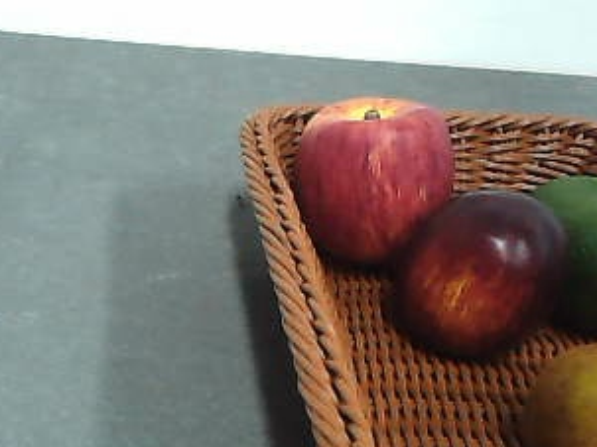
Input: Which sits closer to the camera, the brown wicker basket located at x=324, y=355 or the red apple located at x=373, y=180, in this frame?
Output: The brown wicker basket
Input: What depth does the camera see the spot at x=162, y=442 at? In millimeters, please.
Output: Approximately 302 millimeters
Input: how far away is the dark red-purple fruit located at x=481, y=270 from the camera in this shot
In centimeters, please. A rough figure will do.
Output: Approximately 33 centimeters
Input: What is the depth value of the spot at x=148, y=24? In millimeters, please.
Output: Approximately 708 millimeters
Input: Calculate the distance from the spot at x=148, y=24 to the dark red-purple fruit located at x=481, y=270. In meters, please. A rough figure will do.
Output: Approximately 0.45 meters
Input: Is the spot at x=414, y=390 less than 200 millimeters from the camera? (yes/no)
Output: No
